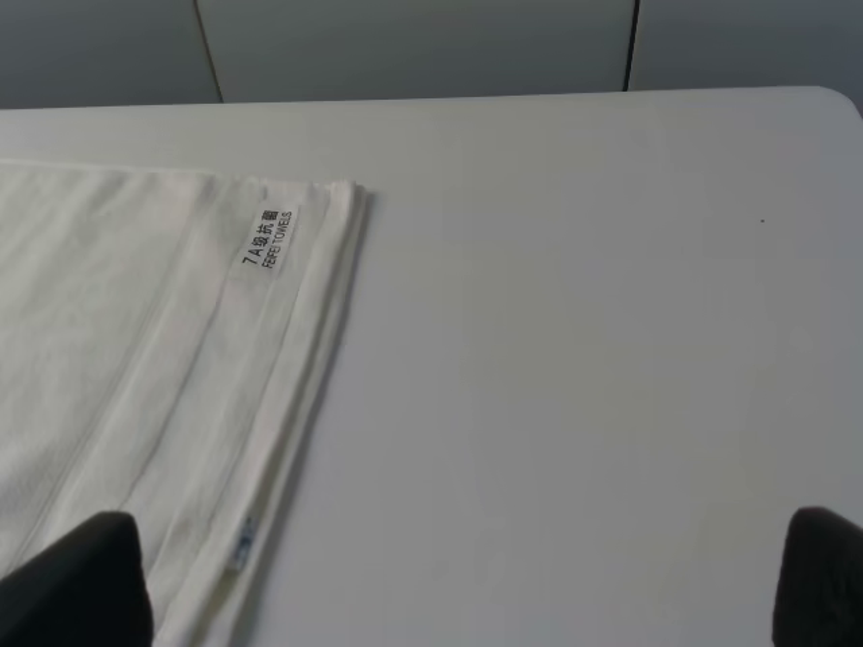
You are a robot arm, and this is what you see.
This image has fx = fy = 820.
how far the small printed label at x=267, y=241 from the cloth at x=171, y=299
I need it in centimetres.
That's roughly 7.0 cm.
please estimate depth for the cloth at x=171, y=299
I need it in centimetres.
I'd say 49.0 cm.
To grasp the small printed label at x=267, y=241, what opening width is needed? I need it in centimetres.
It measures about 2.7 cm.
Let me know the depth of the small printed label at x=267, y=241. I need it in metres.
0.520 m from the camera.
